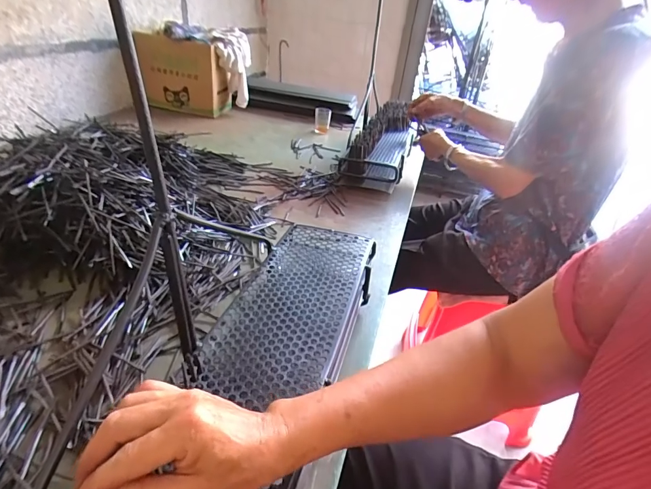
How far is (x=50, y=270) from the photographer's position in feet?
2.060

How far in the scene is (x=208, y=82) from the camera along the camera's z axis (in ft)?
4.671

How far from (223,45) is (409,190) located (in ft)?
2.862

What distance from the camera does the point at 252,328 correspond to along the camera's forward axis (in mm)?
447

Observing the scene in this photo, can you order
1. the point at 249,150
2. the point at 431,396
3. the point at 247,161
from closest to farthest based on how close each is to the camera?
the point at 431,396, the point at 247,161, the point at 249,150

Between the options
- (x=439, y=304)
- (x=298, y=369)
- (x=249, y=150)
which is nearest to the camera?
(x=298, y=369)

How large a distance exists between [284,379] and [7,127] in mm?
1174

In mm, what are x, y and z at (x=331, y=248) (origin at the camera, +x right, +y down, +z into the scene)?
(9, 6, 598)

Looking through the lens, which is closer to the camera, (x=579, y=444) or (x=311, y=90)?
(x=579, y=444)

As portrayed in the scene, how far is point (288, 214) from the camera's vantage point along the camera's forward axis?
872 mm

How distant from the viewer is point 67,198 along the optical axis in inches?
23.13

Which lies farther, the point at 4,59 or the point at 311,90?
the point at 311,90

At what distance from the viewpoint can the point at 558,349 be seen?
0.937 feet

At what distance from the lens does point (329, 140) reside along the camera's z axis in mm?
1421

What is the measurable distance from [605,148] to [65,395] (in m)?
0.924

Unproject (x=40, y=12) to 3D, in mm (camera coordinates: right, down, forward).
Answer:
(-809, -658, 1101)

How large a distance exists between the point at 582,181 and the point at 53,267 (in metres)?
0.959

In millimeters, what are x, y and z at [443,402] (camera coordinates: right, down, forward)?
(94, 126, 311)

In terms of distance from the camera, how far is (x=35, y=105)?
1.132 m

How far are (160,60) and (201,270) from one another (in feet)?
3.463

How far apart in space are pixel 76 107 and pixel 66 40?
203 mm

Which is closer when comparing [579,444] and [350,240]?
[579,444]

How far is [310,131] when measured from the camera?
142.2 centimetres
